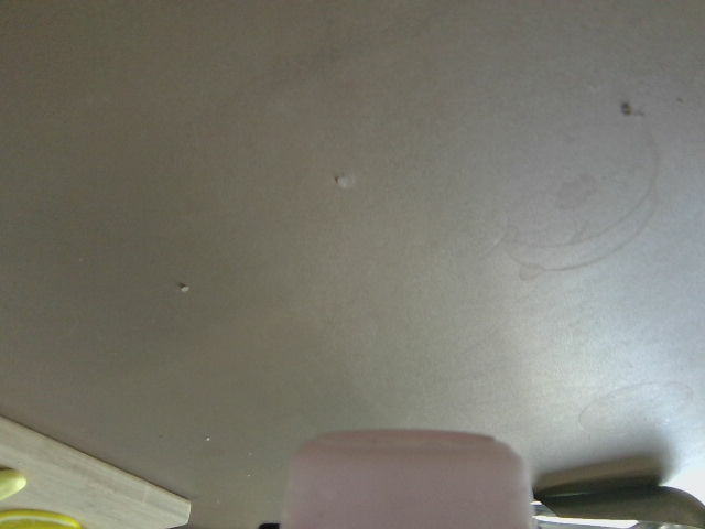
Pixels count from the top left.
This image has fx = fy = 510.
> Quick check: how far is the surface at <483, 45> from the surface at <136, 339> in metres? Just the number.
0.188
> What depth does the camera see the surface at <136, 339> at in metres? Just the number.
0.231
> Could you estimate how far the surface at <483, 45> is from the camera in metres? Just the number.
0.139
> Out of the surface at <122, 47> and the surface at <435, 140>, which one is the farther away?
surface at <435, 140>
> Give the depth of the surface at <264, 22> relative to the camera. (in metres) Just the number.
0.131
